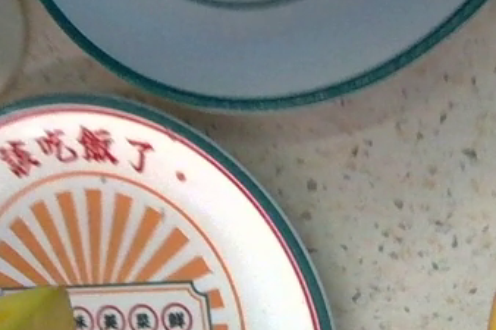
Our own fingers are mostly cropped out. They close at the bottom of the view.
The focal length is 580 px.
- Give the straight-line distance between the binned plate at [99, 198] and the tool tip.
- 12.5 cm
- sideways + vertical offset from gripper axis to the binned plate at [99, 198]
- left 6.3 cm, down 4.7 cm
